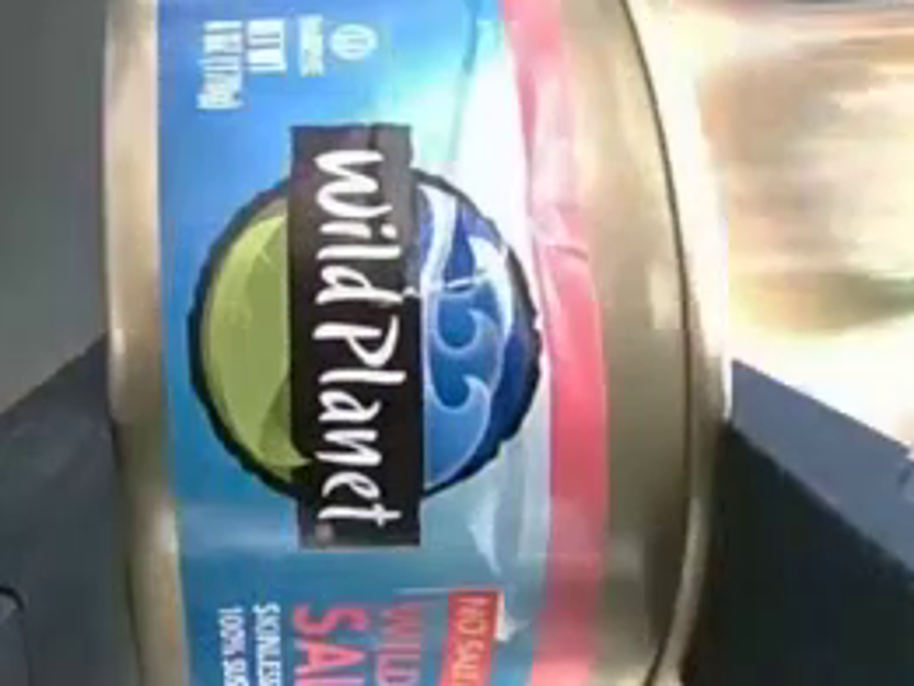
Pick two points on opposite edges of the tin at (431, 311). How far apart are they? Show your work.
Actual size ~ 4.4 cm
Edges: (108, 326), (724, 299)
Size in pixels = sqrt((724 - 108)**2 + (326 - 299)**2) = 617 px
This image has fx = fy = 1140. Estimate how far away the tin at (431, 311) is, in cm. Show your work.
Depth = focal length * actual size / size in pixels = 1140 * 4.4 / 617 = 8.1 cm
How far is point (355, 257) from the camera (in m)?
0.08
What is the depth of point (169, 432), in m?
0.08
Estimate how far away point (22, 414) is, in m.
0.08
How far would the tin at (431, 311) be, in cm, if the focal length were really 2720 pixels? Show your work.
Depth = focal length * actual size / size in pixels = 2720 * 4.4 / 617 = 19.4 cm
